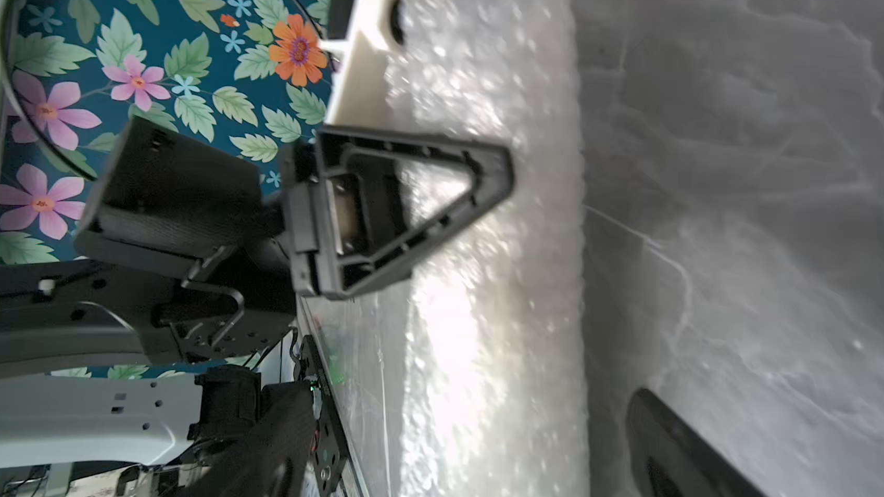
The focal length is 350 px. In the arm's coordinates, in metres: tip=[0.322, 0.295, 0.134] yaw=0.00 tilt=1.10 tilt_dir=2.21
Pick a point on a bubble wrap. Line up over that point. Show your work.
Bubble wrap: pixel (483, 77)
Where the gripper would land: (651, 381)
Gap right in the picture ≈ 0.011 m, after correcting for the viewing angle (in raw pixels, the point is left of the landing spot)
Gap up in the picture ≈ 0.095 m
Picture right, in the arm's axes = (cos(yaw), sin(yaw)) = (cos(0.00), sin(0.00)) = (1.000, 0.000)
Picture up, in the arm's axes = (-sin(yaw), cos(yaw)) = (0.000, 1.000)
Move = gap right · picture right + gap up · picture up = 0.011 · (1.000, 0.000) + 0.095 · (0.000, 1.000) = (0.011, 0.095) m
Target = tip + move = (0.322, 0.295) + (0.011, 0.095) = (0.333, 0.390) m
Distance to move = √(0.011² + 0.095²) = 0.096 m
Already lined up (within 0.02 m)? 0.096 ≥ 0.02, so no
